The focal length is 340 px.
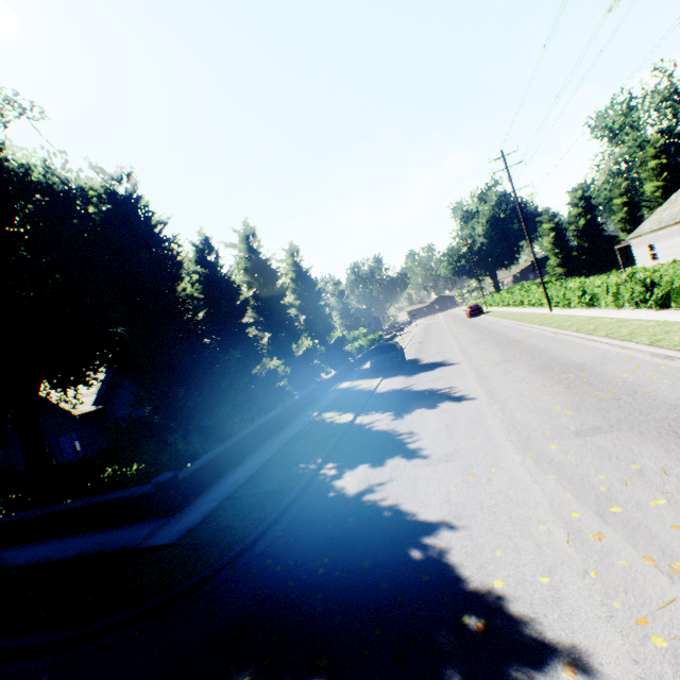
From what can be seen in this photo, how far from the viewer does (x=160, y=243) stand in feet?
38.4

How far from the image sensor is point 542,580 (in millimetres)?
3396

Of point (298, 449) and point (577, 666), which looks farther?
point (298, 449)

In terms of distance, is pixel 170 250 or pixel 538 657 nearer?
pixel 538 657

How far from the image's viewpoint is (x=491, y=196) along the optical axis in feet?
224

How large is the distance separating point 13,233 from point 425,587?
15.3m

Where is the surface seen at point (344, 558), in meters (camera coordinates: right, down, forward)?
(0.07, 3.02, 4.70)

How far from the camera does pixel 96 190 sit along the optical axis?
10969 millimetres

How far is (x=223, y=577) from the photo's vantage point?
5137 millimetres

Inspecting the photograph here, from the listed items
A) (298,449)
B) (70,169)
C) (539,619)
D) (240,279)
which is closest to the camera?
(539,619)

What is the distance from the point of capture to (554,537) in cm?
391

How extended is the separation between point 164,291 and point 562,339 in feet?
51.5

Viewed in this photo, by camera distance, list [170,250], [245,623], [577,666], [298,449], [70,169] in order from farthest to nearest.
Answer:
1. [70,169]
2. [170,250]
3. [298,449]
4. [245,623]
5. [577,666]

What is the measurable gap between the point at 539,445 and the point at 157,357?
415 inches

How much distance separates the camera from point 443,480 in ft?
19.5

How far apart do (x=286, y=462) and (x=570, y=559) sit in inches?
278

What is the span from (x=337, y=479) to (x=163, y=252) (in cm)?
866

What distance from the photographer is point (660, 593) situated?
115 inches

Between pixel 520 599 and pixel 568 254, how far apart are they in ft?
198

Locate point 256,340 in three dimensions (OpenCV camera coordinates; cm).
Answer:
(-366, 2, 1491)

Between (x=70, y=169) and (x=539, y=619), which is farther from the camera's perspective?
(x=70, y=169)

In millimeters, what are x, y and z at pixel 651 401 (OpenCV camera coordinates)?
(5937, 1163, 6473)

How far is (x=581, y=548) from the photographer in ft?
11.9
